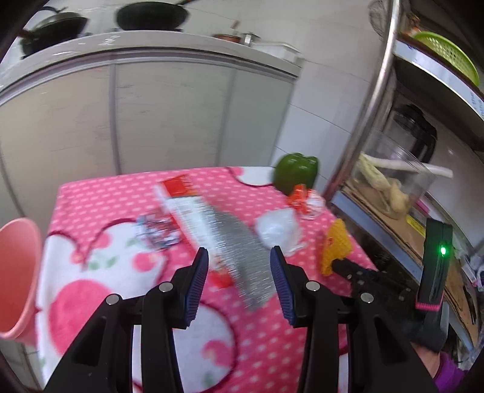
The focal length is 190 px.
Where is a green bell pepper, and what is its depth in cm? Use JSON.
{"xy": [295, 169], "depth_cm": 32.0}
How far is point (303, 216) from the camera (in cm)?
31.8
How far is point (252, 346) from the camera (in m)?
0.150
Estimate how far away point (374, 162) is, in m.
0.379
